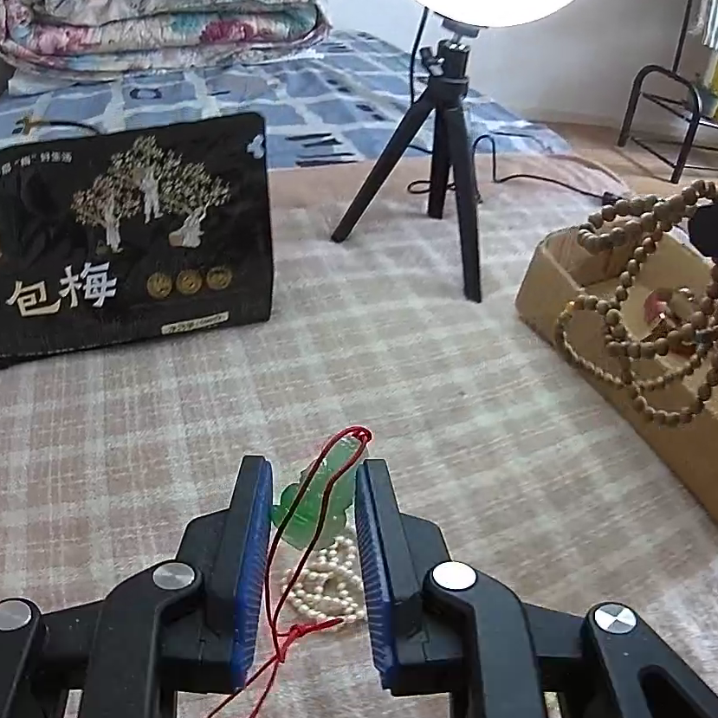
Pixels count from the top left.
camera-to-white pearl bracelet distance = 240 mm
